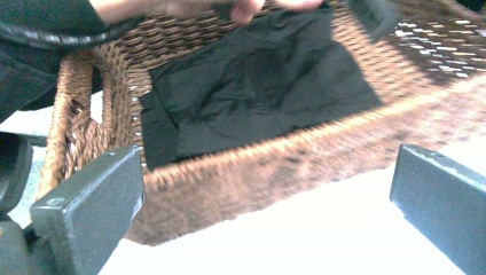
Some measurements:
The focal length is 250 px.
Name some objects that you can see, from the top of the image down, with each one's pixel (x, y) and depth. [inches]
1. black cloth: [282, 72], 11.8 in
2. brown wicker basket: [429, 78], 11.5 in

